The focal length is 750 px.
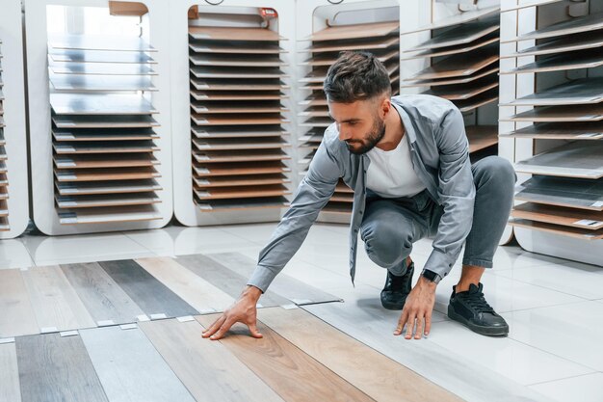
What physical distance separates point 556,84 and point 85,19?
99.9 inches

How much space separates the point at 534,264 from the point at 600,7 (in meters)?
1.15

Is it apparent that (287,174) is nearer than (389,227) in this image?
No

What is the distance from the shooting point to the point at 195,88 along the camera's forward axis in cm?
420

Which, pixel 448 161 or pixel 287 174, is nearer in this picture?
pixel 448 161

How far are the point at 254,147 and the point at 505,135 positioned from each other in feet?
5.00

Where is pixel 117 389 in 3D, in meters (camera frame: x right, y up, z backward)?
(-0.41, -0.42, -1.66)

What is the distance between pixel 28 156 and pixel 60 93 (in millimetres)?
376

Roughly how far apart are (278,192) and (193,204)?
0.50 meters

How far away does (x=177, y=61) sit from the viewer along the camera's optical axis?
4.11 m

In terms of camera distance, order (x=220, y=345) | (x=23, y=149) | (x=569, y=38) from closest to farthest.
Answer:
(x=220, y=345) < (x=569, y=38) < (x=23, y=149)

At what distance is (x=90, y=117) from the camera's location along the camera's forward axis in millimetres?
4062

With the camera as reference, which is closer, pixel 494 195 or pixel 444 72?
pixel 494 195

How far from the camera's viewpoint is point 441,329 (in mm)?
2156

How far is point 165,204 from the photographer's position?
4.19 m

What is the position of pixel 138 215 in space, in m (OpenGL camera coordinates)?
(-0.89, -0.08, -4.05)

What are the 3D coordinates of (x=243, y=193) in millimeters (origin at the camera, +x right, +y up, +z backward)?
(-329, 44, -4211)

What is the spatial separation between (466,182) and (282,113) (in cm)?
237

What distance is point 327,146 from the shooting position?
2.15m

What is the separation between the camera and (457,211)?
2.07m

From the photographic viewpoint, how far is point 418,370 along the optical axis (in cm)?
178

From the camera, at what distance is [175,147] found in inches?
164

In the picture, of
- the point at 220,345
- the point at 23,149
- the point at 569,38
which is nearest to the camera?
the point at 220,345
